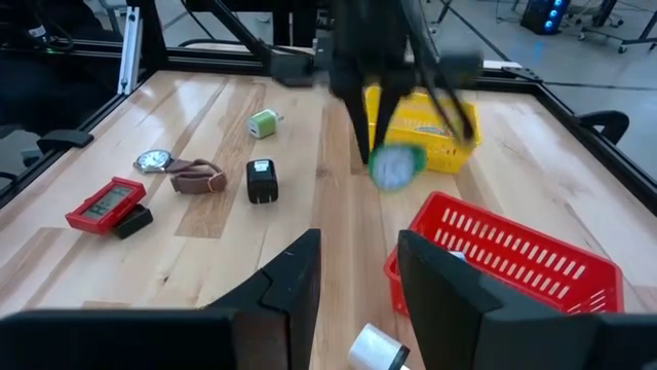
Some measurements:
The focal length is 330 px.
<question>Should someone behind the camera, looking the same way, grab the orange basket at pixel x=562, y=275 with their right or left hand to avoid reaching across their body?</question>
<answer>Right.</answer>
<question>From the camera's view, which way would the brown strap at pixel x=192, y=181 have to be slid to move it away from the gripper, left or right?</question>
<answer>Left.</answer>
